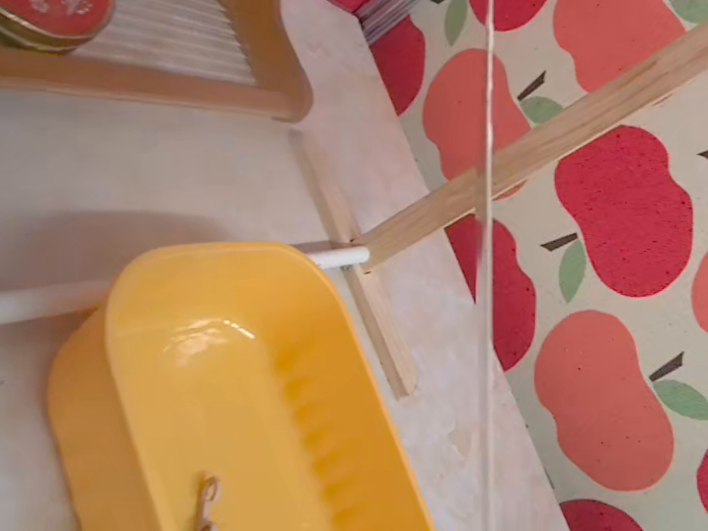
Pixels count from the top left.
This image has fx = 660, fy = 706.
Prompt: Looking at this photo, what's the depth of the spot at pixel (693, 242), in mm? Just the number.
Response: 653

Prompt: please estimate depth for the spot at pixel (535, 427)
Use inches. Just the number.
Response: 29.9

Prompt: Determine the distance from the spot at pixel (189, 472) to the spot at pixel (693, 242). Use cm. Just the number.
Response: 53.9

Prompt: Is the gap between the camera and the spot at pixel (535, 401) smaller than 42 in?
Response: yes

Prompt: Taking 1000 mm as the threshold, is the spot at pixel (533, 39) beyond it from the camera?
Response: no

